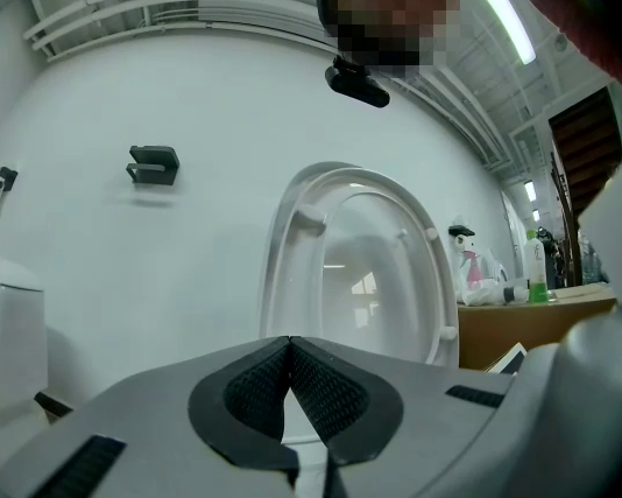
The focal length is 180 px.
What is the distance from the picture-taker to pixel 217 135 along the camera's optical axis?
61.0 centimetres

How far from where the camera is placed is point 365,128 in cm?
99.3

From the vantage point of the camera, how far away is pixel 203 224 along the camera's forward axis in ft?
1.740

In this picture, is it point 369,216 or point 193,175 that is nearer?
point 369,216

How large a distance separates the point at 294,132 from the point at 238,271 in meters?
0.695

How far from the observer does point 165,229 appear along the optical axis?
1.565ft

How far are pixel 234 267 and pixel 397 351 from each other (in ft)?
1.673

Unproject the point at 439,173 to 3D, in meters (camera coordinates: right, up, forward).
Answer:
(1.099, 0.630, 1.284)

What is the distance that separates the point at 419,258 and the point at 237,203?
0.590m

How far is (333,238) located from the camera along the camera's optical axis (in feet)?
1.200

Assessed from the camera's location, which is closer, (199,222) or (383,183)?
(383,183)

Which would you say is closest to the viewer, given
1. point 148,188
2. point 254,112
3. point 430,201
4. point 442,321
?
point 442,321

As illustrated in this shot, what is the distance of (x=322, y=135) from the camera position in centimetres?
82.4

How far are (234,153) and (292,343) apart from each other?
2.467 ft

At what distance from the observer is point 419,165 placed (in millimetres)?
1159

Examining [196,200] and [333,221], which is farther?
[196,200]

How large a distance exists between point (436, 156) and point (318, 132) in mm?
1231

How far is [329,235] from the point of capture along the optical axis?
1.197ft

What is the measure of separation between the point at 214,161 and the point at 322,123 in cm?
62.0

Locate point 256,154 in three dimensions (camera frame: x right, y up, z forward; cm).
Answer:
(-21.7, 39.8, 66.0)

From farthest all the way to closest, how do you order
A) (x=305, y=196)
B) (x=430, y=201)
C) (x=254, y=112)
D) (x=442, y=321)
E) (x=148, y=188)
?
(x=430, y=201), (x=254, y=112), (x=148, y=188), (x=442, y=321), (x=305, y=196)

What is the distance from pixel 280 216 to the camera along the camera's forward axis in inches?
12.40

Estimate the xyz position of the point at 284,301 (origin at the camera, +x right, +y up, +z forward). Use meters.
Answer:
(-0.034, -0.070, 0.226)
